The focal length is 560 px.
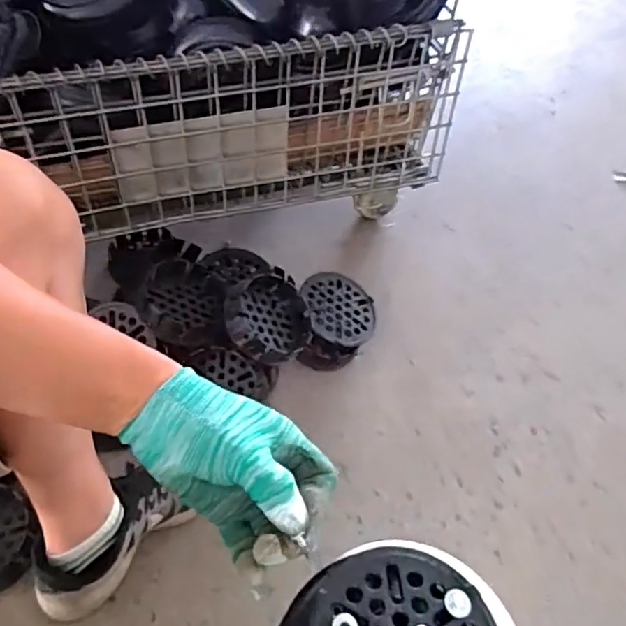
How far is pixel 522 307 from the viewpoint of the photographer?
96.9cm

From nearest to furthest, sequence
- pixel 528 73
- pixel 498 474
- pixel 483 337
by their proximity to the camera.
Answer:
pixel 498 474, pixel 483 337, pixel 528 73

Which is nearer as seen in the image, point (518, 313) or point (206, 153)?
point (206, 153)

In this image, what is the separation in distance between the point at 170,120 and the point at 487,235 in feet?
2.02

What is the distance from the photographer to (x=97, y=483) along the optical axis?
580 mm

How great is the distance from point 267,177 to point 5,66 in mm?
370

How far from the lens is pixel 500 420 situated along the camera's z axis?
0.85 meters

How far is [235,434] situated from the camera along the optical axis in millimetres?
346

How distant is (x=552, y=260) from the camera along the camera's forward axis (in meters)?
1.02

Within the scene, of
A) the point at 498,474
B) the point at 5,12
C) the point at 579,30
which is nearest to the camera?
the point at 5,12

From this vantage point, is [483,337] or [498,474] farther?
[483,337]

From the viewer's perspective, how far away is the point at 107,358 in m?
0.35

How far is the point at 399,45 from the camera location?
2.502ft

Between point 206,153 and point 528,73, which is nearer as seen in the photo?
point 206,153

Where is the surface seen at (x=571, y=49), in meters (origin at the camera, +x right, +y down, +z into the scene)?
(0.639, -0.656, 1.456)

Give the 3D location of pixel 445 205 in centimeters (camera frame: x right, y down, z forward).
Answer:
(25.1, -20.7, 109.9)

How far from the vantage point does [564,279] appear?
39.32 inches

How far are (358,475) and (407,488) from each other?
0.228ft

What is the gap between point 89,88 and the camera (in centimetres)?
67.5

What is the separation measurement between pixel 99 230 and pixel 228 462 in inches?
24.21

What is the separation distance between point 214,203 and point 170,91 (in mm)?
226

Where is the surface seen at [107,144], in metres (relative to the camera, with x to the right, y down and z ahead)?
(-0.272, -0.222, 0.723)

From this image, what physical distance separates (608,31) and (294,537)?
1.67m
